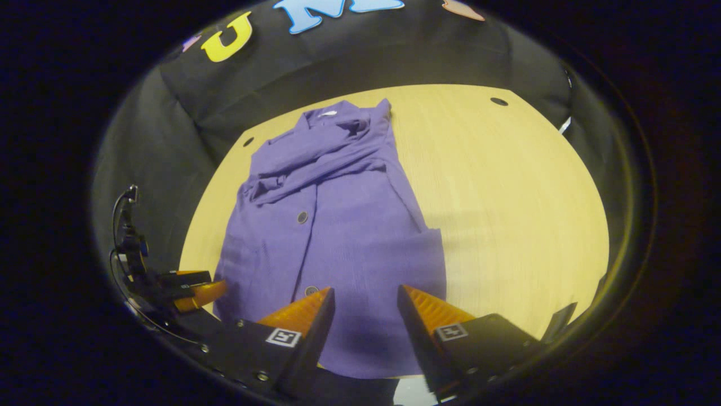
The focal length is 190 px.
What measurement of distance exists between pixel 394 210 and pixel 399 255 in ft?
0.211

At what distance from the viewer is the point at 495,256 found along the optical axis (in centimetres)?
16.5

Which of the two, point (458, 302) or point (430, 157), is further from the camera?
point (430, 157)

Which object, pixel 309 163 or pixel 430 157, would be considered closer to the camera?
pixel 430 157

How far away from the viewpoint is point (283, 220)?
26.9 centimetres

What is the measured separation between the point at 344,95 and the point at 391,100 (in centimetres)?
21.0

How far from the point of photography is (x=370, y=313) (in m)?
0.168

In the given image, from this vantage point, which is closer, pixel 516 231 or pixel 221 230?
pixel 516 231

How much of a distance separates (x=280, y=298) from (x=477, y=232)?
0.274 metres

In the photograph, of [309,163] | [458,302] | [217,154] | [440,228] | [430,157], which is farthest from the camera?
[217,154]

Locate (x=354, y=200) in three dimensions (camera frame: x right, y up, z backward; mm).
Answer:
(-9, 11, -254)

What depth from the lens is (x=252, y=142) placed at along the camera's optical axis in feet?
1.758

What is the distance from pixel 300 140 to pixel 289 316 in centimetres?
40.6

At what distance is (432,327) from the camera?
75mm

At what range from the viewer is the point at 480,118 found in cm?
28.6

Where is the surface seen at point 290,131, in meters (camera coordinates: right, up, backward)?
(-0.200, 0.246, -0.446)

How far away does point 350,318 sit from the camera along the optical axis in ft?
0.558

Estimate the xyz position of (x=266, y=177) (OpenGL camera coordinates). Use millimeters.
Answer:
(-185, 65, -314)

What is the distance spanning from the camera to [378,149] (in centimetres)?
28.0

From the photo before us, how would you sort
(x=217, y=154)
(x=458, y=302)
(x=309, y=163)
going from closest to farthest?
(x=458, y=302), (x=309, y=163), (x=217, y=154)

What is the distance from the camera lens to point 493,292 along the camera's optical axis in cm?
14.4

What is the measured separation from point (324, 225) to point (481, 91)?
60.3 cm

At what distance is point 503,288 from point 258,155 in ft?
1.878
